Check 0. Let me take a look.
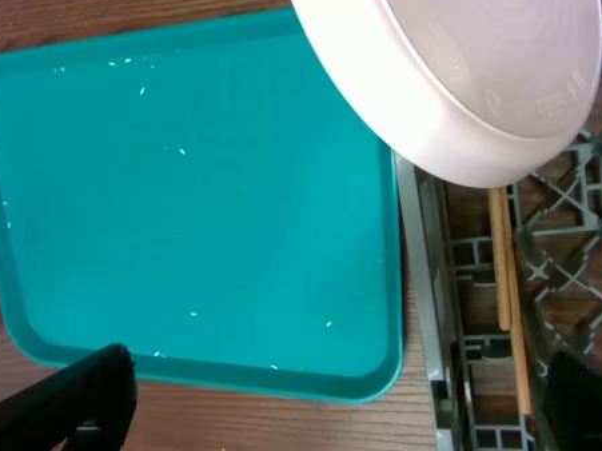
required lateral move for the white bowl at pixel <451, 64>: right
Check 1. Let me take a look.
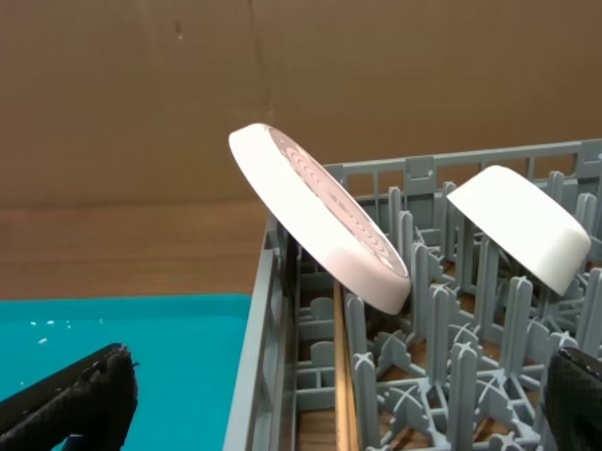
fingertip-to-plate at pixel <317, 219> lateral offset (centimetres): left: 1.4
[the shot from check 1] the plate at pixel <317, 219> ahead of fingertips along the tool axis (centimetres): 15.2
